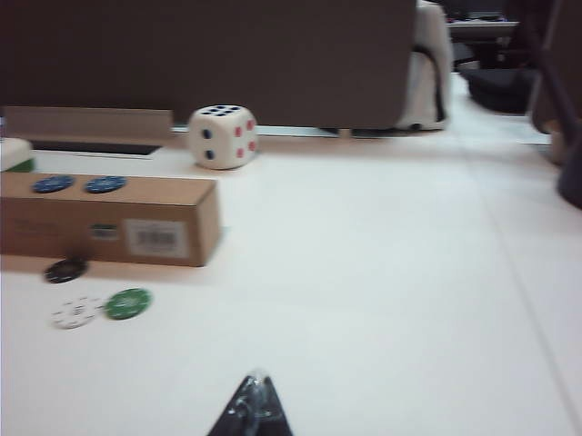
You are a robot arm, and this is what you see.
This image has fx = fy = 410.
(1) Which is farther from the spot the photo was taken from, the large white die @ (223, 141) or the green chip @ (128, 303)?
Solution: the large white die
(2) Before I do anything, I need to know how wide the large white die @ (223, 141) is. No need to be exact.
Solution: 105 millimeters
